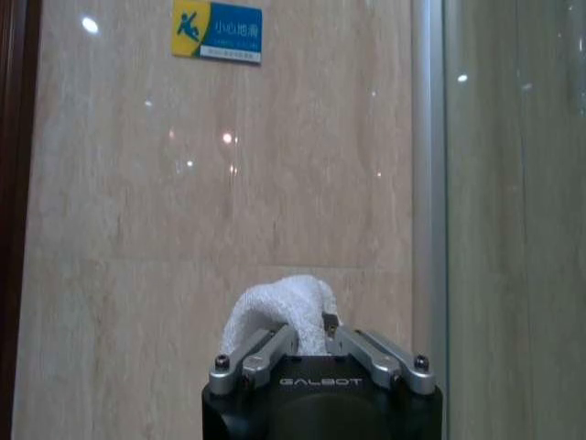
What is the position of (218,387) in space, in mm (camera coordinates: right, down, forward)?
(-32, 50, 123)

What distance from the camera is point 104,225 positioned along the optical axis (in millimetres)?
381

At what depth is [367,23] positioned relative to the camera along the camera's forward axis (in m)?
0.450

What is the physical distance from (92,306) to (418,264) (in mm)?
434

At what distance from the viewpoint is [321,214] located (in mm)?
419

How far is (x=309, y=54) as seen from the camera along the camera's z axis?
435 mm

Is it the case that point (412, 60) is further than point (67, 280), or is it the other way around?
point (412, 60)

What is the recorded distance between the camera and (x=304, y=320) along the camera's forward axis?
0.176 m

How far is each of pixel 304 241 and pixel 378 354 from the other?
273mm

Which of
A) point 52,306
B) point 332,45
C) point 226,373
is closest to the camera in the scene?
point 226,373

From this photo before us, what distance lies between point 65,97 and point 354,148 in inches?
15.47

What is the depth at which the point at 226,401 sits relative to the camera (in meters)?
0.120

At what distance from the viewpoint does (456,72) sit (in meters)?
0.441

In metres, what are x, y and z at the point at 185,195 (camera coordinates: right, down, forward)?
(-0.146, -0.030, 0.397)

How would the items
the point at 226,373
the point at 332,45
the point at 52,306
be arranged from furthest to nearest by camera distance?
1. the point at 332,45
2. the point at 52,306
3. the point at 226,373

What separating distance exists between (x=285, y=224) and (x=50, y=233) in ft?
0.973

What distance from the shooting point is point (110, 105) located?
1.292 feet

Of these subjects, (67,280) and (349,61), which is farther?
(349,61)

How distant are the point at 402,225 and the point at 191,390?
333 mm

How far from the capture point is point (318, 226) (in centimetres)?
41.7

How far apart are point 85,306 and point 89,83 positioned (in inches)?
8.61

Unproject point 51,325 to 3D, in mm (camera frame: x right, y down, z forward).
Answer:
(-299, 92, 364)

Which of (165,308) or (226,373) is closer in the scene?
(226,373)
